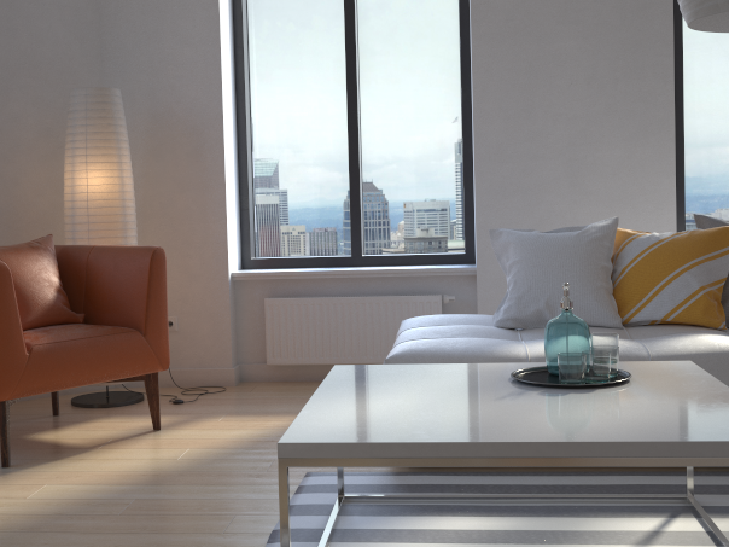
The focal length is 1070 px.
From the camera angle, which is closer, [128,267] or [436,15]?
[128,267]

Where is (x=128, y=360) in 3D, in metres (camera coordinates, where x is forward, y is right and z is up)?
(4.41, -0.98, -0.36)

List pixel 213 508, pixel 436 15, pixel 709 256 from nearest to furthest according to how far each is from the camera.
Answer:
pixel 213 508 → pixel 709 256 → pixel 436 15

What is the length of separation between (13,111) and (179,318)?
1357mm

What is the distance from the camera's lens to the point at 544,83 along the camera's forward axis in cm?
544

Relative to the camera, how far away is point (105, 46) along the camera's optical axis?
5621 mm

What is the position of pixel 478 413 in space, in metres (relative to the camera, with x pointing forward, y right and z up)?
(2.57, 0.27, -0.33)

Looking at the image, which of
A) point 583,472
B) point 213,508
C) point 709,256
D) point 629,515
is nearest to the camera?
point 629,515

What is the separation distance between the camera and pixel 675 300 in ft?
13.8

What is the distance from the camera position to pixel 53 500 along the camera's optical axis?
11.6 feet

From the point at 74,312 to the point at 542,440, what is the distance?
9.84 feet

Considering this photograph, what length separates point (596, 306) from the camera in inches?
168

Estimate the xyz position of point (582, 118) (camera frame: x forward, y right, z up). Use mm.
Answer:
(5437, 1099, 781)

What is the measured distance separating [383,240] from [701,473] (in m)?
2.74

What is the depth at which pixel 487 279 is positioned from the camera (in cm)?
553

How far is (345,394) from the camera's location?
9.40ft

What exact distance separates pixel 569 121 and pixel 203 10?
6.49 feet

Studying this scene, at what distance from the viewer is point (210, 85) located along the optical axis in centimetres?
559

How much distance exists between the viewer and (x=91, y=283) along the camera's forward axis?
471 cm

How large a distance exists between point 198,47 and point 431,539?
3386 millimetres

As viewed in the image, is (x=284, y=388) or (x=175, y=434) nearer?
(x=175, y=434)

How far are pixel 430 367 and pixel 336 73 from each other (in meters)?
3.07

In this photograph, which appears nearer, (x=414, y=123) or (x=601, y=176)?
(x=601, y=176)
